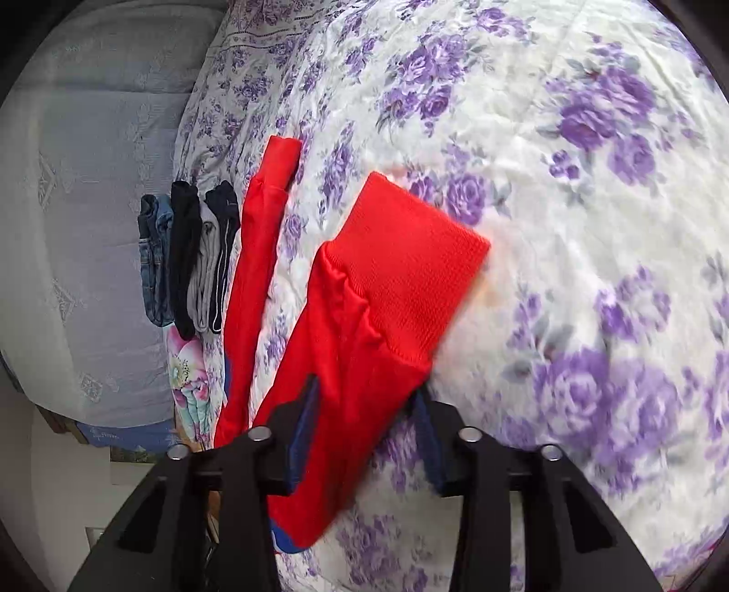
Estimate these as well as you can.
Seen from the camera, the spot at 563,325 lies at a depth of 0.066 m.
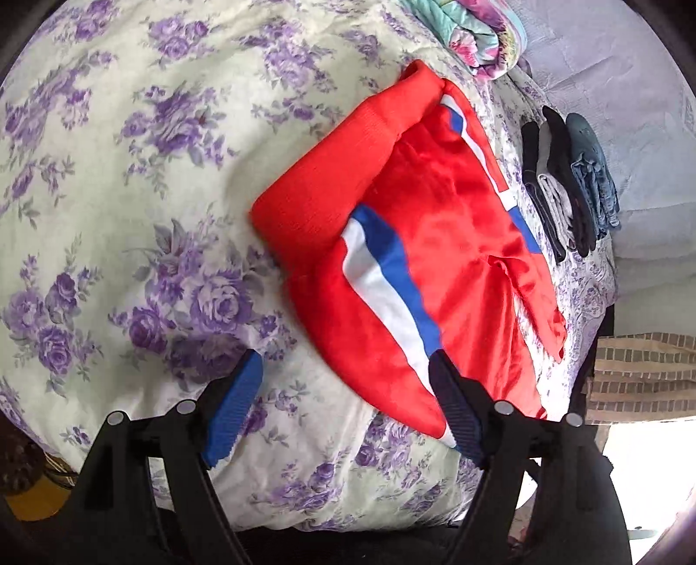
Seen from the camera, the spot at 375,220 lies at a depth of 0.130 m.
